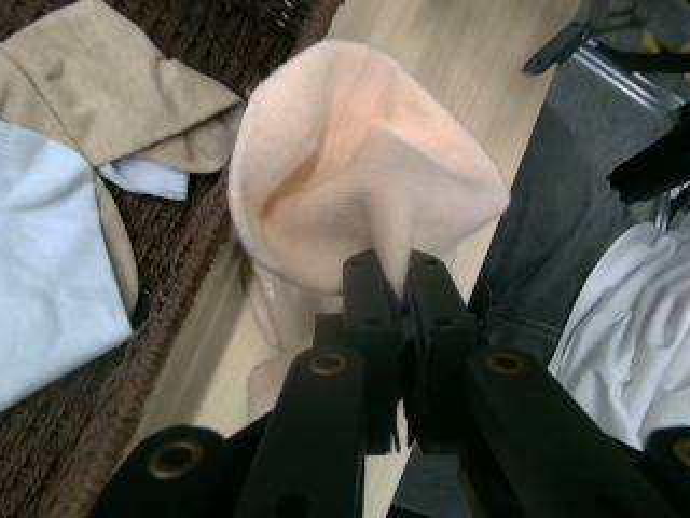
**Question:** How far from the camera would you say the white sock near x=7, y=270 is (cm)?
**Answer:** 23.0 cm or so.

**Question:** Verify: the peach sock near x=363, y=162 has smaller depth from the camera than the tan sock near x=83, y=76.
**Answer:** Yes.

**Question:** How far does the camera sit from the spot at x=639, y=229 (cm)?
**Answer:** Depth: 45.2 cm.

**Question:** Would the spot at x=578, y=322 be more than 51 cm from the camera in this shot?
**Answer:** No.

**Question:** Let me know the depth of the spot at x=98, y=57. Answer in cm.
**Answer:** Close to 24.6 cm.

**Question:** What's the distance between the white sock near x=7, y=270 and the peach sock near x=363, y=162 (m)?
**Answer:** That's roughly 0.205 m.

